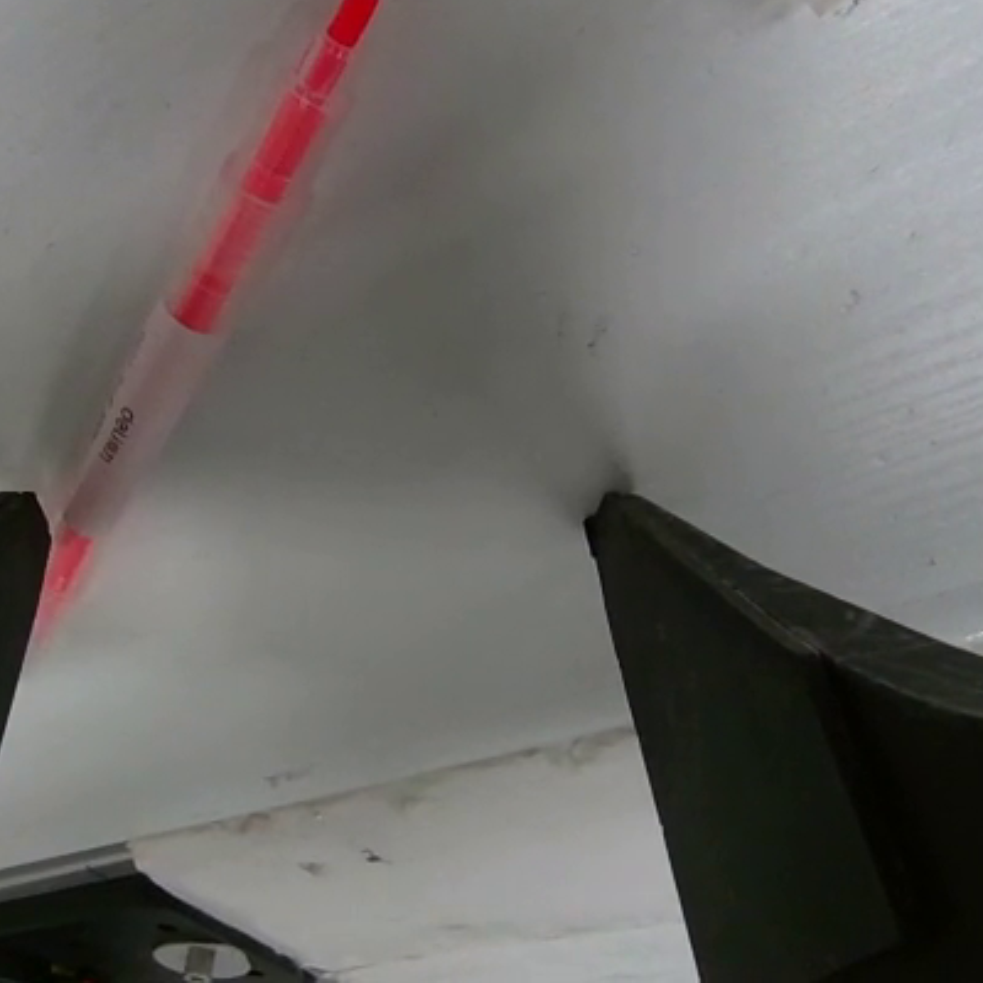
Q1. is the pink pen at x=183, y=332 more right than the gripper fingers
(a) Yes (b) No
A1. b

Q2. In the direction the gripper is pointing, how far off is the pink pen at x=183, y=332?
A2. 0.8 cm.

